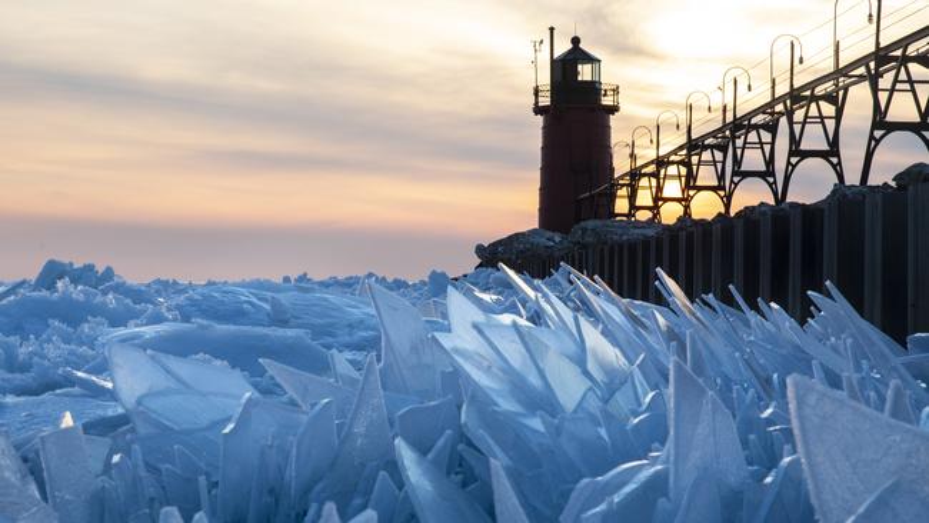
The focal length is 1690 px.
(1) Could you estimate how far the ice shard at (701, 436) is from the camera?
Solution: Around 4.82m.
